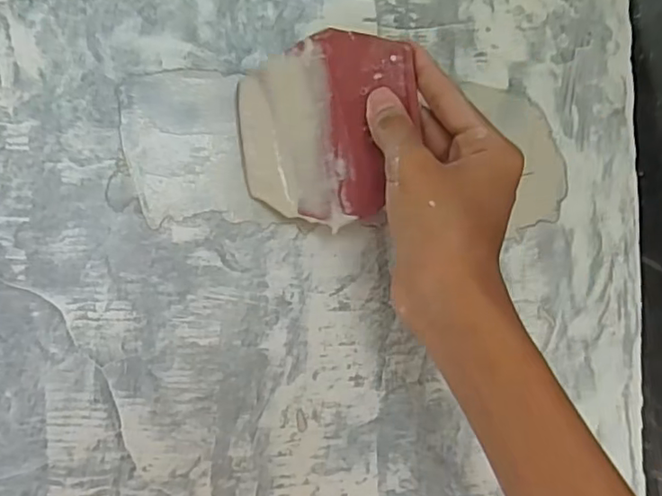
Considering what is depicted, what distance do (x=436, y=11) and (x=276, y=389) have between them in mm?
244

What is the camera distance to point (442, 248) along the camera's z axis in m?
0.245

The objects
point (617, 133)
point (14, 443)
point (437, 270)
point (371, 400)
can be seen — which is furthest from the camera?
point (617, 133)

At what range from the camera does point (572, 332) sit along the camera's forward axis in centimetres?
36.3

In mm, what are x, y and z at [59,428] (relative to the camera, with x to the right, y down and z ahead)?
(-130, 87, 279)

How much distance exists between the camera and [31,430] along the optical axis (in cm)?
27.6

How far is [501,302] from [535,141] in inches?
6.50

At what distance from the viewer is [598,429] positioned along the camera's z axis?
1.191 feet

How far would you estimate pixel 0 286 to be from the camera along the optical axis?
0.909ft

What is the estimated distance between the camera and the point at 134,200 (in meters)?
0.299

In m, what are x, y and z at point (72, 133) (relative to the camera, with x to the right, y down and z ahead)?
(-0.130, -0.058, 0.292)

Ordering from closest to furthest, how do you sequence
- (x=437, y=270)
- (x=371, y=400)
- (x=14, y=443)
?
(x=437, y=270), (x=14, y=443), (x=371, y=400)

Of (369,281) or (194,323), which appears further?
(369,281)

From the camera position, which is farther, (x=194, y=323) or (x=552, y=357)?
(x=552, y=357)

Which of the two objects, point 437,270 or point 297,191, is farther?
point 297,191

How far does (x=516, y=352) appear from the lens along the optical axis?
0.231 metres

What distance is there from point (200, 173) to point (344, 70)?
0.094 metres

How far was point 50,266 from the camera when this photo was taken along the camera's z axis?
28.4 centimetres

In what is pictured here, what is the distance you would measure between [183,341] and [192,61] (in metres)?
0.149

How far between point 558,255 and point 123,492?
11.11 inches

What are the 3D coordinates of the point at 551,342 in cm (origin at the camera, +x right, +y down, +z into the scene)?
(13.7, 5.9, 36.0)

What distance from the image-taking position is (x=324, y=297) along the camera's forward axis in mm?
324

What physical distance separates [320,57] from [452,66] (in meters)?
0.094
